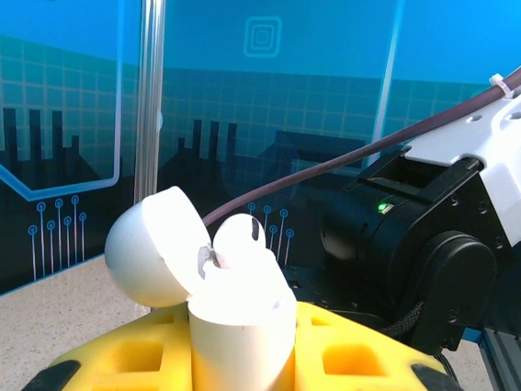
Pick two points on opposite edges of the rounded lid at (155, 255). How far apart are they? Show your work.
Actual size ~ 2.4 cm
Opposite edges: (116, 282), (202, 224)
Size in the image = sqrt((202 - 116)**2 + (282 - 224)**2) = 104 px
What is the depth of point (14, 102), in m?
0.56
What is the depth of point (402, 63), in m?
0.61
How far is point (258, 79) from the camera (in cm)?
72.3
